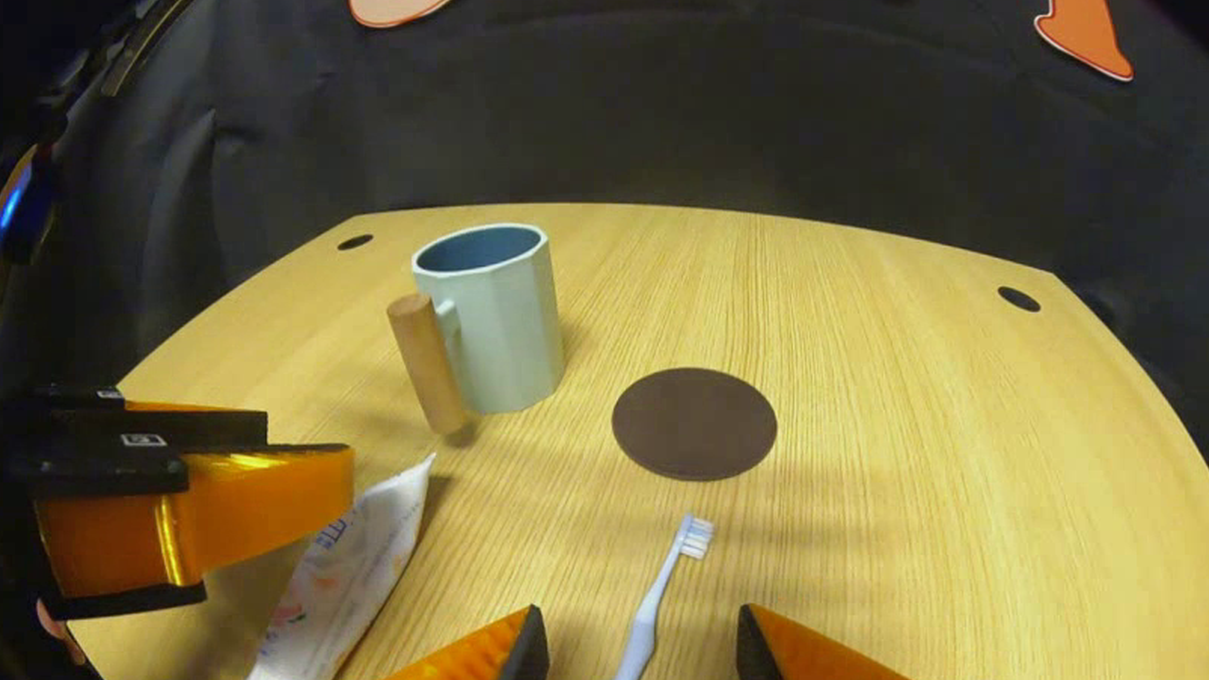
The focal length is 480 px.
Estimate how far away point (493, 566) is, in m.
0.192
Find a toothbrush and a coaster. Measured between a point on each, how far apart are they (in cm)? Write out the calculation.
Toothbrush: at (630, 670), depth ≈ 15.3 cm
Coaster: at (694, 424), depth ≈ 25.7 cm
Difference across the image ≈ 10.5 cm
Depth difference = 25.7 - 15.3 = 10.4 cm
Distance = √(difference across the image² + depth difference²) = √(10.5² + 10.4²) = 14.8 cm
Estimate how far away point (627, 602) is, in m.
0.179
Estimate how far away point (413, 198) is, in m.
0.609
